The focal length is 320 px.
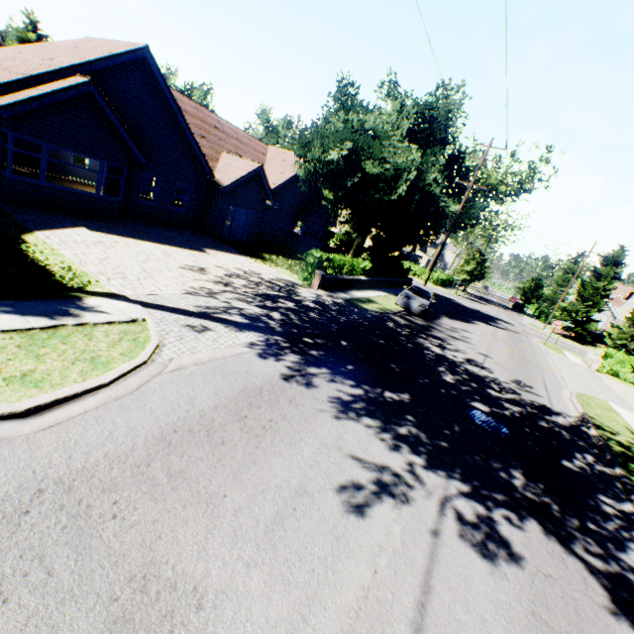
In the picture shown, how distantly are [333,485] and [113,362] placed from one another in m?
4.20

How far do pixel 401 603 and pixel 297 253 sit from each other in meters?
25.7

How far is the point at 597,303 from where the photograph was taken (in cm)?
3781

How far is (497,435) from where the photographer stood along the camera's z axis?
820 centimetres

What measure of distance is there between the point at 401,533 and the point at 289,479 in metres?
1.69

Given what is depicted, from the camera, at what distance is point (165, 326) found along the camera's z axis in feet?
24.2

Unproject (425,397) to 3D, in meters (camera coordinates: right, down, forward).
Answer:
(3.01, 2.24, 8.80)

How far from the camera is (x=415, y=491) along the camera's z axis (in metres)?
5.20

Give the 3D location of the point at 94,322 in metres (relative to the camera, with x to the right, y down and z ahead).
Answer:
(-4.49, 0.11, 6.40)

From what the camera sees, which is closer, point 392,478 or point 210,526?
point 210,526

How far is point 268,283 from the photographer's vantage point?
47.7 feet

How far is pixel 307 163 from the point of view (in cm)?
2273

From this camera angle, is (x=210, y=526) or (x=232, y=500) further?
(x=232, y=500)

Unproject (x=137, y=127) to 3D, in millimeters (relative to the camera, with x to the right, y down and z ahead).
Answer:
(-8862, -9351, 15625)

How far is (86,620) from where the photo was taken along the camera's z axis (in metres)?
2.54

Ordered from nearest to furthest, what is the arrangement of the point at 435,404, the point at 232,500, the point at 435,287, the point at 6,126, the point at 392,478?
the point at 232,500
the point at 392,478
the point at 435,404
the point at 6,126
the point at 435,287

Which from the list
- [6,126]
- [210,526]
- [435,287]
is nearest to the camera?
[210,526]

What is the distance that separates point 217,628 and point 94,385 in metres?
3.63

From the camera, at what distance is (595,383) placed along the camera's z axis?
19.2m

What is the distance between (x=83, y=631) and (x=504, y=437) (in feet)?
29.0

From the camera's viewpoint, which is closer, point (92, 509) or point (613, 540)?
point (92, 509)

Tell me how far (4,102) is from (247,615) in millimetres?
16247

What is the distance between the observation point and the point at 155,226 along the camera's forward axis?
694 inches
